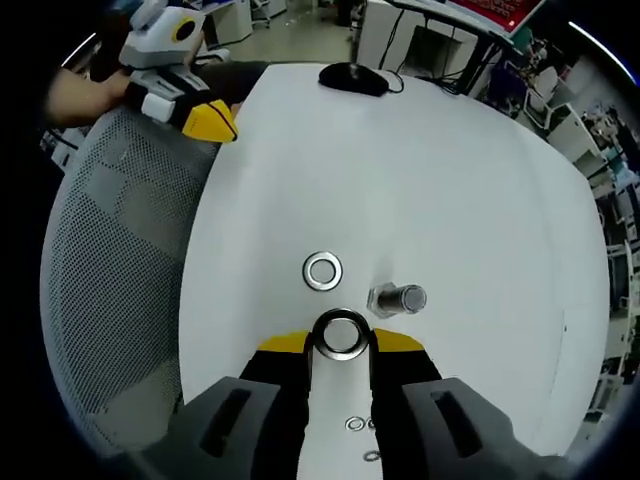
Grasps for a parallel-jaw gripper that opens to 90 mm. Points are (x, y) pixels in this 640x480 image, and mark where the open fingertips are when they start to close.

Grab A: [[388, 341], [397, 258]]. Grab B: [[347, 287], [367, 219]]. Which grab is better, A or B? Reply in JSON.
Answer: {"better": "A", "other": "misses"}

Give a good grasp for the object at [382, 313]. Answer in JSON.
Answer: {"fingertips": [[387, 336], [401, 264]]}

